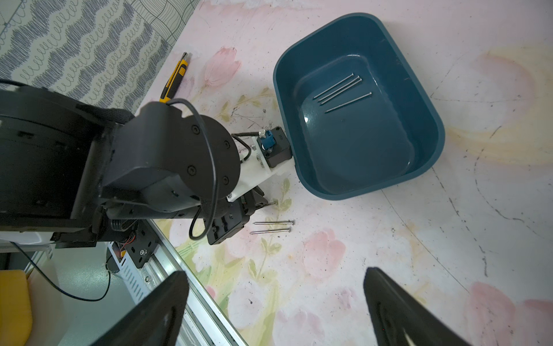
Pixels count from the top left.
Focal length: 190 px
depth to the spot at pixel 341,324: 24.8 cm
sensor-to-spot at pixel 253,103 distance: 40.6 cm
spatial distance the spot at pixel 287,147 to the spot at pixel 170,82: 47.3 cm
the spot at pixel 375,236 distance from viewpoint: 25.7 cm
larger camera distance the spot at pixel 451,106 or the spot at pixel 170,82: The spot at pixel 170,82
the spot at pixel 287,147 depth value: 21.3 cm
